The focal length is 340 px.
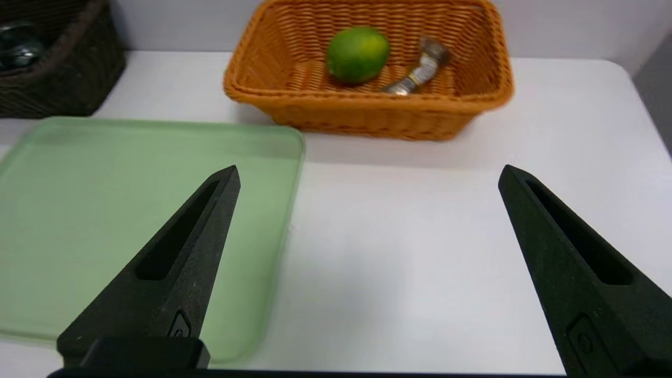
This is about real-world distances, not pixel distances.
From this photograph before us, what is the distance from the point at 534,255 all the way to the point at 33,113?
602mm

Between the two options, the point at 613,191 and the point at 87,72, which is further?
the point at 87,72

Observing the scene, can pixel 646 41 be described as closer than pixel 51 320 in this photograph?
No

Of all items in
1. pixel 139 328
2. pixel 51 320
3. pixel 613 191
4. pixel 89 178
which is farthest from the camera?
pixel 89 178

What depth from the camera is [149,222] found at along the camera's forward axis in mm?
368

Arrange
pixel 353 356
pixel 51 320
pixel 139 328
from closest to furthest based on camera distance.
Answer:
1. pixel 139 328
2. pixel 353 356
3. pixel 51 320

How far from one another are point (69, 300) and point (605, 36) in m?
0.69

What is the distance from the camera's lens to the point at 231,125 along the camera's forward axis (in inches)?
16.98

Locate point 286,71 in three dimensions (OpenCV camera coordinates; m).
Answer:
(-0.072, -0.166, 0.470)

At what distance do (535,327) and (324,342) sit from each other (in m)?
0.18

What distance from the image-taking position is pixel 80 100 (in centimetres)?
44.3

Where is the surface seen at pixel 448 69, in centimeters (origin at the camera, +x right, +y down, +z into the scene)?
(14.5, -16.1, 45.0)

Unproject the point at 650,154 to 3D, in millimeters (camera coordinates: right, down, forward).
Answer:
(347, -41, 377)

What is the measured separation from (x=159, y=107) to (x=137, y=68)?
11.6cm

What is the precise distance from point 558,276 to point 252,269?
28.8cm

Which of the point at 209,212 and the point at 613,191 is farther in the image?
the point at 613,191

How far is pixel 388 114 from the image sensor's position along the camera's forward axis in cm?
35.5

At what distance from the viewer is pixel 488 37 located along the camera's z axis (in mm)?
382

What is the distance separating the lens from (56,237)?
1.197 ft

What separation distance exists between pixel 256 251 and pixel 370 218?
121mm

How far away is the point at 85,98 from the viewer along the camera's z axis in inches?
17.67

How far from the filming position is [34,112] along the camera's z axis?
1.479ft

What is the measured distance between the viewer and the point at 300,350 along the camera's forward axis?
28.8 cm
